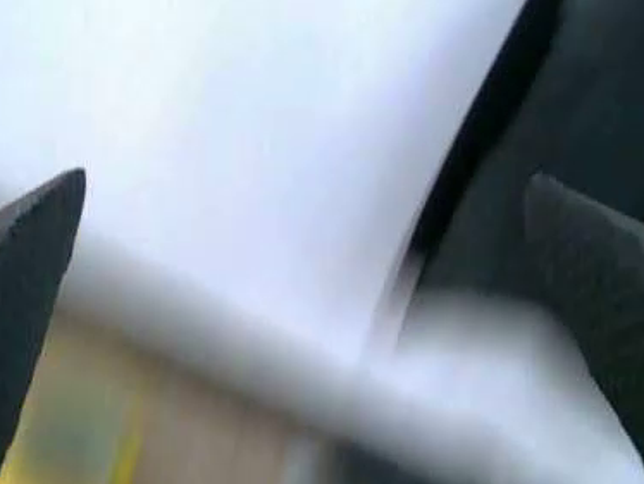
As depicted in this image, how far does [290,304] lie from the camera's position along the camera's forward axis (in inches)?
24.05

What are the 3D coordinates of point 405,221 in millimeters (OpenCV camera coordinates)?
(78, -15, 542)

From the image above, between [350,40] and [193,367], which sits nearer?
[350,40]

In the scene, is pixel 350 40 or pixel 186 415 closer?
pixel 350 40

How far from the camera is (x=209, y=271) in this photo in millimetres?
592

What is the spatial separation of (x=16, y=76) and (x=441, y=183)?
0.39 m

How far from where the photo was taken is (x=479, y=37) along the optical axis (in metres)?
0.44

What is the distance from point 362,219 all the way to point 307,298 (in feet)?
0.34

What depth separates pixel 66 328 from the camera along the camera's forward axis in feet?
1.68

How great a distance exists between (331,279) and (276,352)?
0.307 ft

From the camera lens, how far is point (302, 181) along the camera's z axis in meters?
0.53

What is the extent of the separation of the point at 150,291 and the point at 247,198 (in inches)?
5.51

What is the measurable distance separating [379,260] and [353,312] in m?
0.06

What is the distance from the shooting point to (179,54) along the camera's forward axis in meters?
0.46

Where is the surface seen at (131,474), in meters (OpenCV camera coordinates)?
(-0.168, 0.153, 0.485)

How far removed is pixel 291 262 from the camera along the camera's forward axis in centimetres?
57.9

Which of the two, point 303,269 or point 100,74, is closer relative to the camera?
point 100,74

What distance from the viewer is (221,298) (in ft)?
2.00

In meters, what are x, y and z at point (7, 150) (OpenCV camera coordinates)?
(-0.315, -0.068, 0.523)

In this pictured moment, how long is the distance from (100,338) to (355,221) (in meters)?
0.26

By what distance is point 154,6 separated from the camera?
1.446 ft
